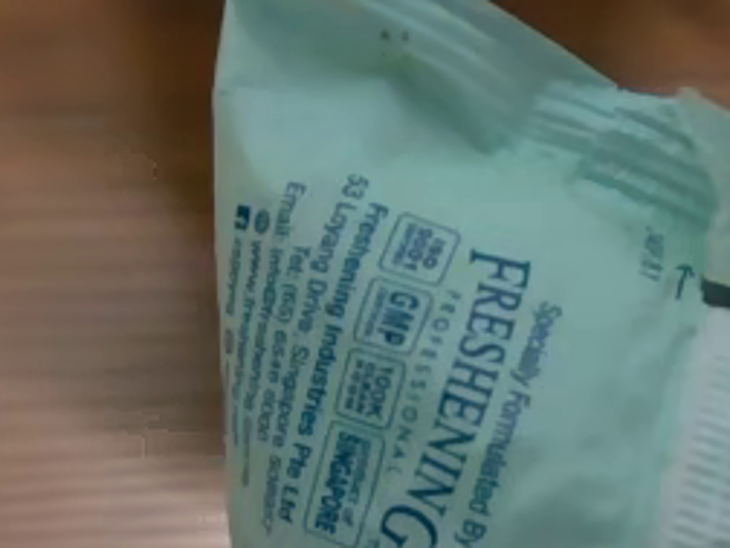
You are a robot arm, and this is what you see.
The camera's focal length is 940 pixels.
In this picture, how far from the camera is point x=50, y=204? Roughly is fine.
135 mm
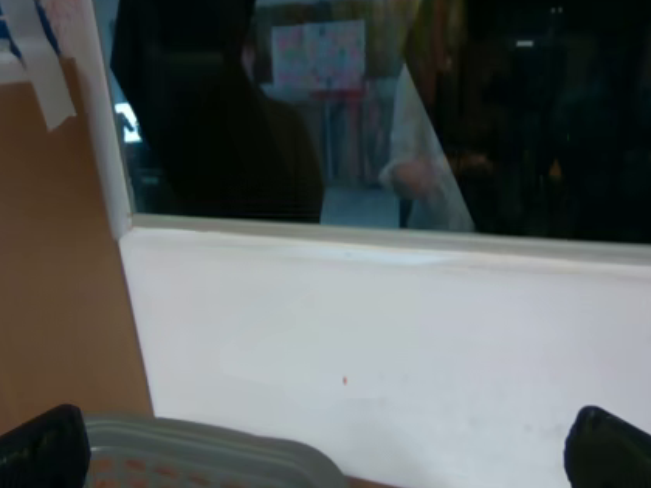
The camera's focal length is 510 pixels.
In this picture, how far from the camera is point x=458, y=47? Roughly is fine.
562 mm
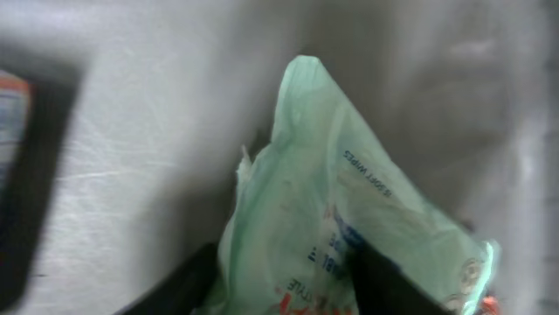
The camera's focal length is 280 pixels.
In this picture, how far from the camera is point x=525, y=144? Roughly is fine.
148 mm
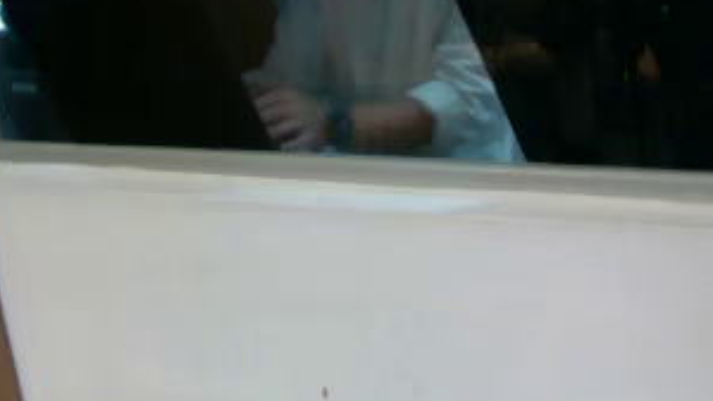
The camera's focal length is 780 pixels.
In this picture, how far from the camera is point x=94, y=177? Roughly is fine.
695 mm
